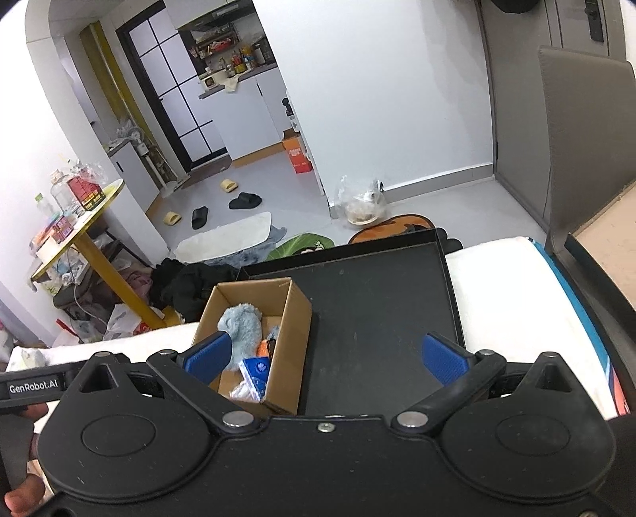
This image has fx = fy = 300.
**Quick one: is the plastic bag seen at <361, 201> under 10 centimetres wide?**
nope

